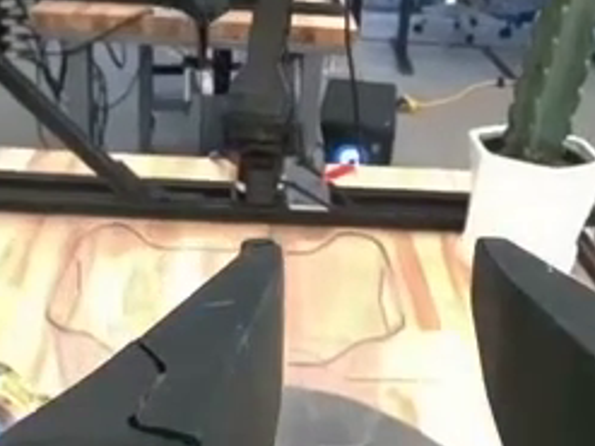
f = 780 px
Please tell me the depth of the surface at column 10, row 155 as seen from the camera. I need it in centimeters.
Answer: around 103.2 centimeters
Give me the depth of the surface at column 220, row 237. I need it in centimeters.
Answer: around 88.7 centimeters
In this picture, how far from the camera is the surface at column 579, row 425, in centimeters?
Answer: around 7.7 centimeters
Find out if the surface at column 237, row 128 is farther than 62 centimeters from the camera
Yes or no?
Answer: yes
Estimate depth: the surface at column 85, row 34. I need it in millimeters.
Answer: around 1819 millimeters
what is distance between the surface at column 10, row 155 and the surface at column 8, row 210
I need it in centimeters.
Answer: around 15.2 centimeters
